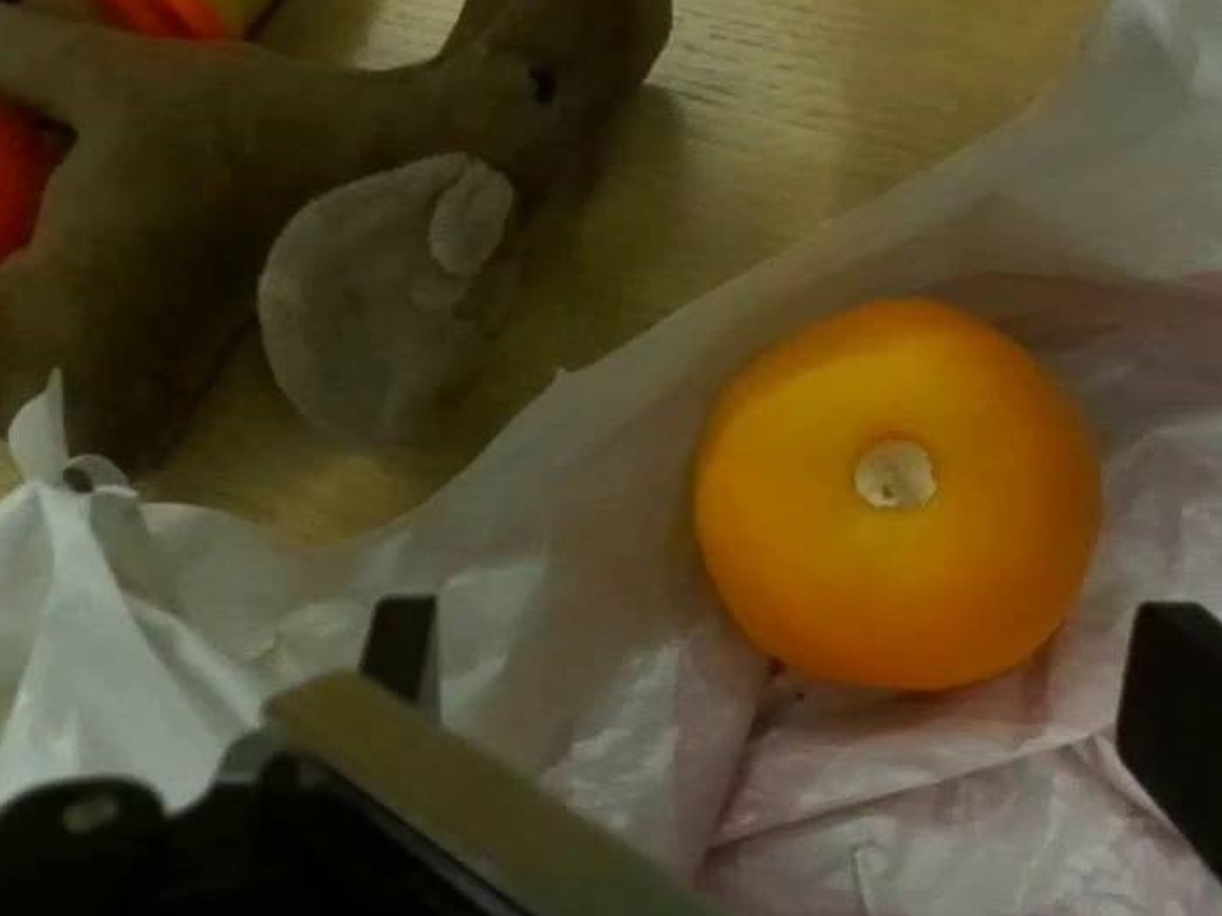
Hit the orange-yellow round toy at pixel (899, 511) from its left side, as seen in the image: would it move toward the picture's middle? no
Suppose the picture is rotated 270 degrees counterclockwise. Is the brown plush toy at pixel (333, 179) then in the bottom or top half? top
Which of the brown plush toy at pixel (333, 179) or the orange-yellow round toy at pixel (899, 511) could be slid right, as the camera sees it, without getting any closer to the other? the orange-yellow round toy
If the image is read out row by row starting from the top, is the brown plush toy at pixel (333, 179) reached after the orange-yellow round toy at pixel (899, 511)? no
